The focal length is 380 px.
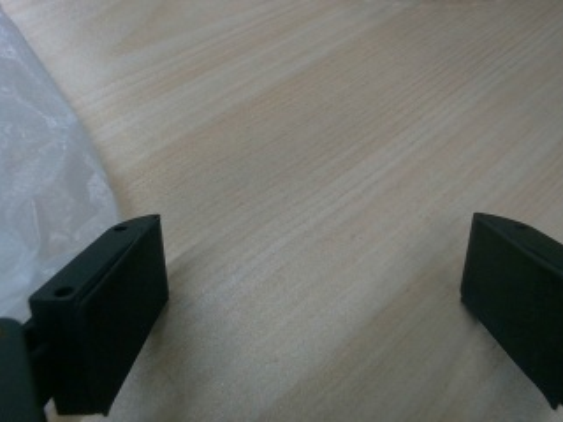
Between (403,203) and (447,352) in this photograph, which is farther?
(403,203)

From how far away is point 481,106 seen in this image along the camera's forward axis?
0.137 meters

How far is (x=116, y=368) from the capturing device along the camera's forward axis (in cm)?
7.1

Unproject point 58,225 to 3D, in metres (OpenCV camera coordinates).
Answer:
(-0.067, 0.004, 0.115)

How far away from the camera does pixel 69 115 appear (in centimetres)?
13.5

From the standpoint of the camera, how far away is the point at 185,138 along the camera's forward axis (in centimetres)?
13.0

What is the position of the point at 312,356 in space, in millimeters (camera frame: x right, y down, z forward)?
(8, 37, 97)

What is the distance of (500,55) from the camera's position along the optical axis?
0.492 feet

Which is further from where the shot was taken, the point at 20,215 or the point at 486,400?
the point at 20,215

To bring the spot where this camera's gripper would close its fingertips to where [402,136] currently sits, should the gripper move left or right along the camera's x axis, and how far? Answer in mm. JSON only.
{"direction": "right", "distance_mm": 30}

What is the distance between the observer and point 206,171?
0.124 meters

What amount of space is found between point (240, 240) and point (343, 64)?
3.26 inches

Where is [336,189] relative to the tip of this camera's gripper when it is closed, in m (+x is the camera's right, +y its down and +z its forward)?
(0.006, -0.015, 0.007)

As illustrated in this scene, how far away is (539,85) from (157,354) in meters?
0.161

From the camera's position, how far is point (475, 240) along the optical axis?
85 millimetres

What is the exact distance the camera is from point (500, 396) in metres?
0.092

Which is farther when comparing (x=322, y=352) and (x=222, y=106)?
(x=222, y=106)

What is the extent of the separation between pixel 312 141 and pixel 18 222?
0.310 feet

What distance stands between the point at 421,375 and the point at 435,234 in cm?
4.0

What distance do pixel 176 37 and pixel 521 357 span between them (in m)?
0.156

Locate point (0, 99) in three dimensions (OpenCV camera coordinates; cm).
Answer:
(-10.2, -4.0, 13.8)

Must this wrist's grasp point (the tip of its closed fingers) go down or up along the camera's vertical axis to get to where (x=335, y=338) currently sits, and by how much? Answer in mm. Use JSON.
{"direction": "down", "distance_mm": 25}

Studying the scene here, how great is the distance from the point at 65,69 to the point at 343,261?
4.99 inches

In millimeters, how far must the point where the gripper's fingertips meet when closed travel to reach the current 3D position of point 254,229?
19

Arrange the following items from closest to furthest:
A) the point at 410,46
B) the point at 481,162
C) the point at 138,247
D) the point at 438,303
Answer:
the point at 138,247, the point at 438,303, the point at 481,162, the point at 410,46

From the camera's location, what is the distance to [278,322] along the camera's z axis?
101 mm

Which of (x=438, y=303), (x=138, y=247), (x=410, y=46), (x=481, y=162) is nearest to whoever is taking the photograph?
(x=138, y=247)
